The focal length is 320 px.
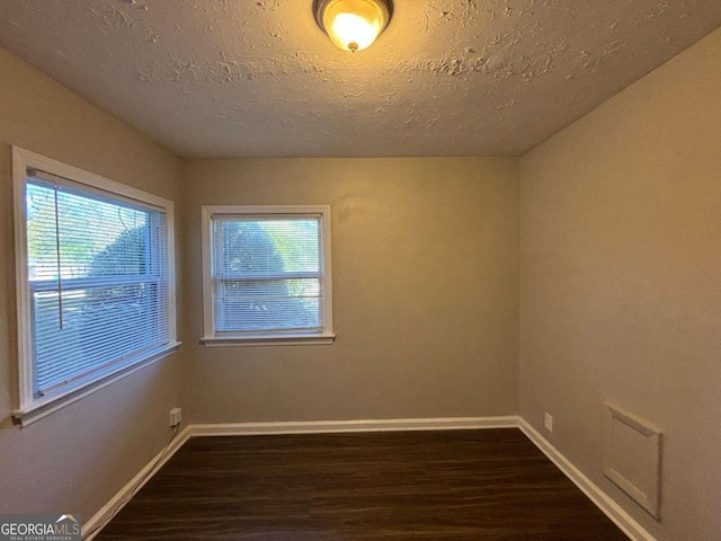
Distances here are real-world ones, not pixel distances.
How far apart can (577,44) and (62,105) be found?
243cm

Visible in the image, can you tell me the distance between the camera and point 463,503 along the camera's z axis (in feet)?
6.41

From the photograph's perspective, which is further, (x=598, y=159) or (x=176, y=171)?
(x=176, y=171)

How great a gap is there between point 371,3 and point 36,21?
4.09 ft

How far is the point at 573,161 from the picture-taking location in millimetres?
2100

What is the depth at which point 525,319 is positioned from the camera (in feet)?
8.99

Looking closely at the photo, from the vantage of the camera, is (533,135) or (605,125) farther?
(533,135)

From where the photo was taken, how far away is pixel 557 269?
231cm

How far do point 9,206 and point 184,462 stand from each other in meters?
2.01

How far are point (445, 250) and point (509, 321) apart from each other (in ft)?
2.81

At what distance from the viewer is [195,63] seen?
142 cm

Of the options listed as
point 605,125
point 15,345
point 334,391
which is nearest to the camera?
point 15,345

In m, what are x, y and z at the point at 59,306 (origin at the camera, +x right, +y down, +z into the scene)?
(-1.50, 0.18, 1.58)

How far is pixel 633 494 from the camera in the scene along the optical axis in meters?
1.67

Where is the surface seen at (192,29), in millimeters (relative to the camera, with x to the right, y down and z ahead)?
(-649, -927, 1220)

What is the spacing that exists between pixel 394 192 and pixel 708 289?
1.99 m

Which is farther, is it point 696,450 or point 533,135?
point 533,135

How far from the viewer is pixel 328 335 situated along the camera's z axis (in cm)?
276

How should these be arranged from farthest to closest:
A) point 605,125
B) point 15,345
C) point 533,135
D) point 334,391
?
1. point 334,391
2. point 533,135
3. point 605,125
4. point 15,345

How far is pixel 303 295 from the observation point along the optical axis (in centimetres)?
279

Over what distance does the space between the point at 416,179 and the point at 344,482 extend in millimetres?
2389

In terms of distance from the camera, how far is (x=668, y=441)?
4.91ft

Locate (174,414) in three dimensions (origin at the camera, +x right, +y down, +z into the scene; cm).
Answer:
(-150, 116, 254)
